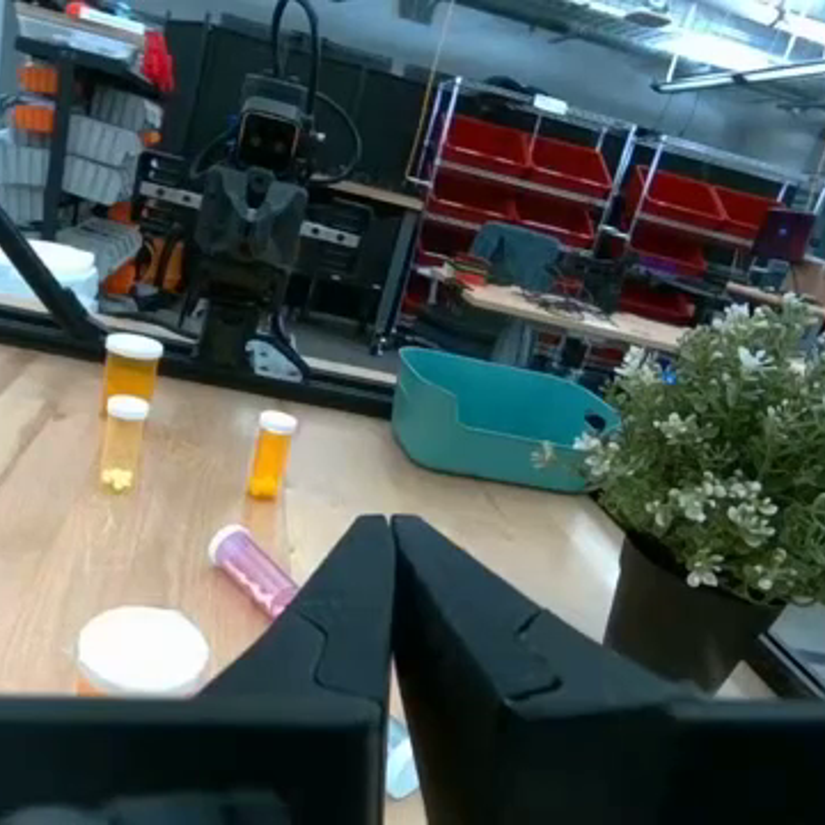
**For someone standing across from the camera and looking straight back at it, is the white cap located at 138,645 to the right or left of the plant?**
right

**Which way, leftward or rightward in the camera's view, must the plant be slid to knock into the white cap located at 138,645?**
leftward

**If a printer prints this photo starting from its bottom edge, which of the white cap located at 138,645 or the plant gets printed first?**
the white cap

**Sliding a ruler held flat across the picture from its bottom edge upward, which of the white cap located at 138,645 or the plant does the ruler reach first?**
the white cap

